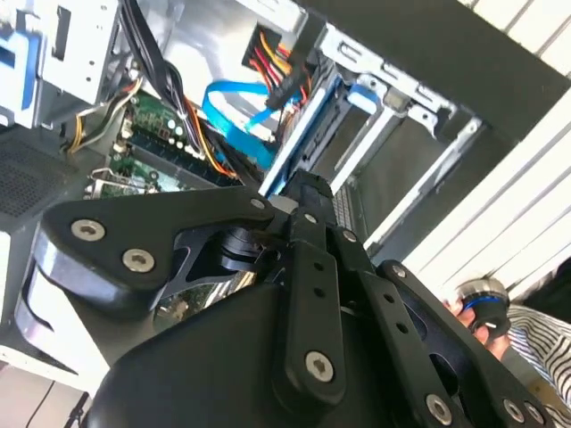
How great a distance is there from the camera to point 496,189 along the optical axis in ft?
1.278

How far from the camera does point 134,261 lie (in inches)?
2.89

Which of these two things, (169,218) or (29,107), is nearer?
(169,218)

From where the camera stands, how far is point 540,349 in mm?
708

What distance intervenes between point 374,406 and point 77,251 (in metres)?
0.067

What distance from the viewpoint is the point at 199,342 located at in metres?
0.067

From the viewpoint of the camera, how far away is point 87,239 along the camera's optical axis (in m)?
0.072

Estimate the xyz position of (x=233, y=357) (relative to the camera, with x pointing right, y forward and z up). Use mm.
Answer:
(-10, 68, -28)

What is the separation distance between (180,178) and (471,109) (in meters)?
0.296

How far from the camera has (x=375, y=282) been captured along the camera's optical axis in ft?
0.341

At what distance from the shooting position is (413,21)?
0.533 ft

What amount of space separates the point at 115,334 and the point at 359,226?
0.894ft

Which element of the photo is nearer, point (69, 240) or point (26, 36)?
point (69, 240)

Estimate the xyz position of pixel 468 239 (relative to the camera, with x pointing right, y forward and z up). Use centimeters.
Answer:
(22.5, 42.9, -3.4)

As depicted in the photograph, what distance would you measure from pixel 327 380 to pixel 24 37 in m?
0.224

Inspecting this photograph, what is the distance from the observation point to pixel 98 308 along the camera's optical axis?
0.226 feet

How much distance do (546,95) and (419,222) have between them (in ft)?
0.301

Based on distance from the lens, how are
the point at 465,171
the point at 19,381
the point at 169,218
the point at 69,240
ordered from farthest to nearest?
the point at 19,381 → the point at 465,171 → the point at 169,218 → the point at 69,240

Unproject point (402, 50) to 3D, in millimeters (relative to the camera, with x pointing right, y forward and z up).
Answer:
(57, 169, 78)

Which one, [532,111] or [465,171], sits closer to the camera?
[532,111]

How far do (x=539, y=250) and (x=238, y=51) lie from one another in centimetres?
41.9

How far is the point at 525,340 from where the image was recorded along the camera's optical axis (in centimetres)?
73.2

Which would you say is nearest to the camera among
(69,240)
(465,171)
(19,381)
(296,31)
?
(69,240)
